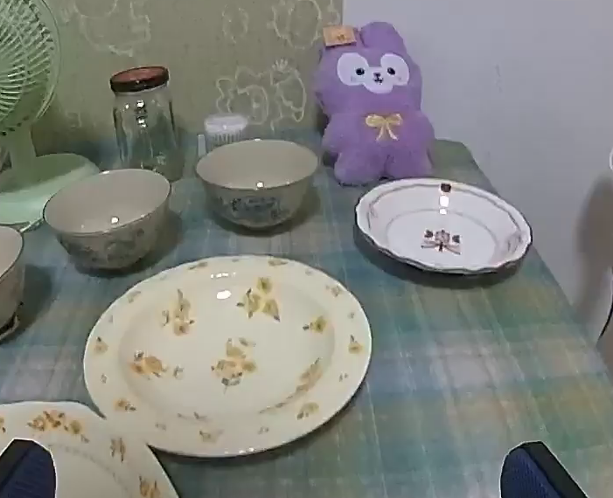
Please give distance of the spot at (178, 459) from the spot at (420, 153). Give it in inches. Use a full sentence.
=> As the crow flies, the spot at (178, 459) to the spot at (420, 153) is 18.0 in.
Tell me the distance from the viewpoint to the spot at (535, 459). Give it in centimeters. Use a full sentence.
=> The distance between the lens and the spot at (535, 459) is 9.4 cm.
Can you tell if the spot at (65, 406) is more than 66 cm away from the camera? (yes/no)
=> No.
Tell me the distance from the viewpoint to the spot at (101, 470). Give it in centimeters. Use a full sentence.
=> The estimated depth of the spot at (101, 470) from the camera is 29.1 cm.
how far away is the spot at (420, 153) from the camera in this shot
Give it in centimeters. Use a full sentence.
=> The spot at (420, 153) is at a depth of 63.5 cm.
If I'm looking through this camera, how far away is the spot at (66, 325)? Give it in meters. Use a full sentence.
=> From the viewpoint of this photo, the spot at (66, 325) is 0.431 m away.
